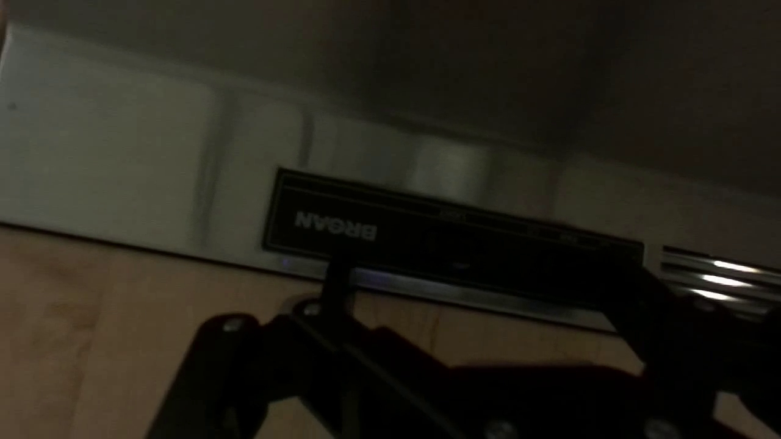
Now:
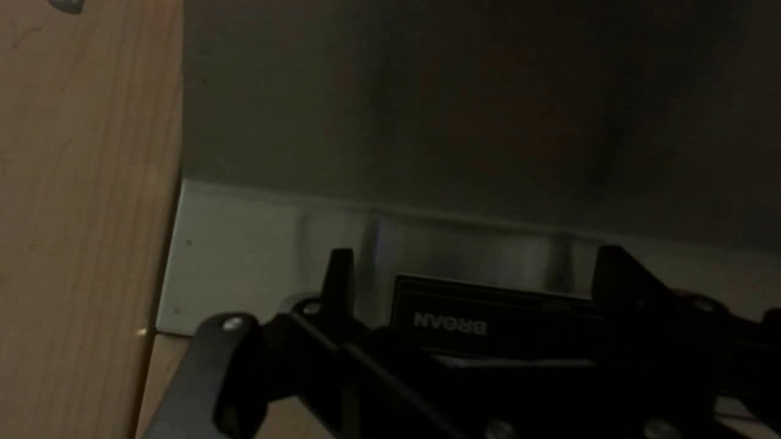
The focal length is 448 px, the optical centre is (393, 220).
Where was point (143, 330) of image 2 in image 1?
out of view
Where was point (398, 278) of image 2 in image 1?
[280, 171]
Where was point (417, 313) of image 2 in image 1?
[300, 213]
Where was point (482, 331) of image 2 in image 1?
[371, 237]
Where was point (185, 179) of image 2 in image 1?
[13, 21]
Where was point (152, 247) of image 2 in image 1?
out of view
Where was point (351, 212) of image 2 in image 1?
[229, 90]
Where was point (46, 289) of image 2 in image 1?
out of view
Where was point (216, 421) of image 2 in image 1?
on the gripper
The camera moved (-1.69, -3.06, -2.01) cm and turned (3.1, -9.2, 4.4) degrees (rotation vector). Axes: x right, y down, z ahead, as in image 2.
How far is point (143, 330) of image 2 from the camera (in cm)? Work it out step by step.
Same point in image 1: out of view, so can't triangulate
Depth ~ 18.7 cm
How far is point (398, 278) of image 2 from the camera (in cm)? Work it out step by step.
Same point in image 1: (280, 171)
Lens distortion: small
Corrected for the turn = (280, 171) rotated by (-3.1, 9.2, -4.4) degrees = (352, 202)
Disparity in y = 202 - 278 = -76 px
Pixels from centre = 202 - 220 = -18 px
Depth = (focal length * move down - pixels from centre * move ahead) / disparity = (448 * (-3.06) - (-18) * (-2.01)) / (-76) = (-1370.88 - 36.18) / (-76) = -1407.06 / (-76) = 18.5 cm
